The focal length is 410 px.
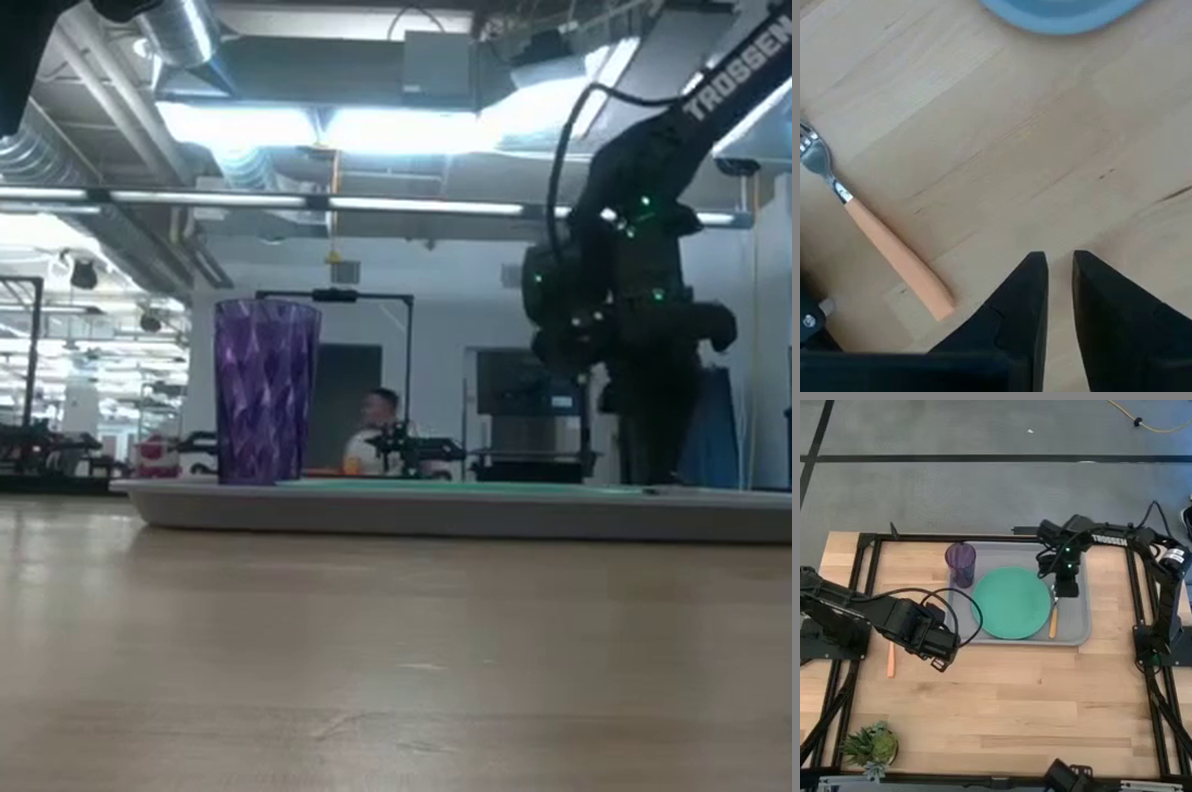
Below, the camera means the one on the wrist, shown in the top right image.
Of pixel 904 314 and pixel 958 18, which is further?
pixel 904 314

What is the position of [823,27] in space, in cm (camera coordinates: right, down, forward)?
(-11.5, -11.3, 27.9)

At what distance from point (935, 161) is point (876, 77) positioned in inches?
2.69

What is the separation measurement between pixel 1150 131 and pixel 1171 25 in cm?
6.6

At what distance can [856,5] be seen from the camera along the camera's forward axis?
0.898 feet

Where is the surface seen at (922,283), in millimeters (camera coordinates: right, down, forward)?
(-53, 63, 299)

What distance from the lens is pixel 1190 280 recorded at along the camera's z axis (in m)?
0.28

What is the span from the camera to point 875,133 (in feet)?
0.95

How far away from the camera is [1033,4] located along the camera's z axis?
0.25 metres

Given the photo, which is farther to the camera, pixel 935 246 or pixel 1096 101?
pixel 935 246

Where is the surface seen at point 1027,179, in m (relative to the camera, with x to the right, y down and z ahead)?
(0.022, -0.011, 0.282)

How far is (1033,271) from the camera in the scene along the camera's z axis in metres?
0.09

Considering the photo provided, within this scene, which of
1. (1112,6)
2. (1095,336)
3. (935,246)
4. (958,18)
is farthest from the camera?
(935,246)

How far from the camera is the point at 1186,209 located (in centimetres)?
27.2

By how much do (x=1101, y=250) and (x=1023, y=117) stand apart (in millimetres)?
107

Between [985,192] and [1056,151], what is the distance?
5.7cm

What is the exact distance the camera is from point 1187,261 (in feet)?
0.92

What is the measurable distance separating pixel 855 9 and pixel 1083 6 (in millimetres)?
149

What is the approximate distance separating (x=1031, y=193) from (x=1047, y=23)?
0.11m

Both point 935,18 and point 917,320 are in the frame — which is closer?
point 935,18

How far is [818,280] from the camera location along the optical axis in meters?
0.32

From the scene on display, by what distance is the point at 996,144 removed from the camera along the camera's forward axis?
0.28m

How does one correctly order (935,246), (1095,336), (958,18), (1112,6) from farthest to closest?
1. (935,246)
2. (958,18)
3. (1112,6)
4. (1095,336)
